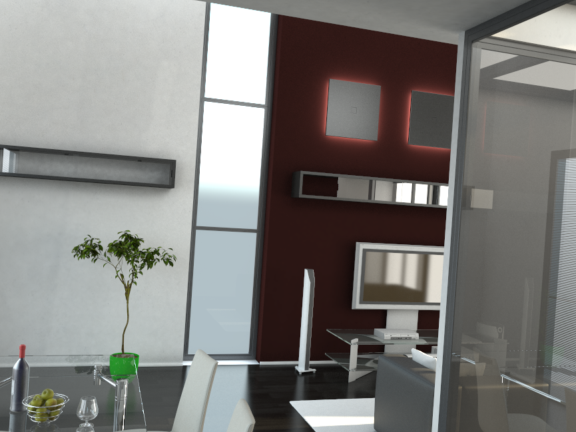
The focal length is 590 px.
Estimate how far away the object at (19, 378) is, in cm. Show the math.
Opposite edges: (22, 344), (18, 411)
True size ≈ 33.8 cm
Size in the image = √((22 - 18)² + (411 - 344)²) = 67 px
Depth = focal length · true size / size in the image = 590 · 33.8 / 67 = 297.6 cm
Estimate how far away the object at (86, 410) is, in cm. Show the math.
Opposite edges: (87, 396), (87, 426)
True size ≈ 14.2 cm
Size in the image = 426 - 396 = 30 px
Depth = focal length · true size / size in the image = 590 · 14.2 / 30 = 279.3 cm
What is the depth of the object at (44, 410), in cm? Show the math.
Opposite edges: (22, 403), (68, 400)
True size ≈ 21.8 cm
Size in the image = √((68 - 22)² + (403 - 400)²) = 46 px
Depth = focal length · true size / size in the image = 590 · 21.8 / 46 = 279.6 cm
